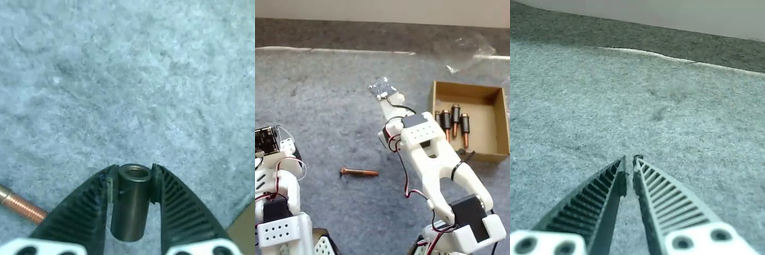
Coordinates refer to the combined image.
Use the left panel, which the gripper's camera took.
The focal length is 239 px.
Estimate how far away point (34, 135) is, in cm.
14.7
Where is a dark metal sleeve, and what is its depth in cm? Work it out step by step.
Pixel: (131, 204)
Edges: (127, 241), (136, 165)
Size in the image = sqrt((136 - 127)^2 + (241 - 165)^2) = 77 px
True size ≈ 3.7 cm
Depth = focal length * true size / size in the image = 239 * 3.7 / 77 = 11.5 cm
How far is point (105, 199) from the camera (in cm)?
10.1
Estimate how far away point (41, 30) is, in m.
0.14
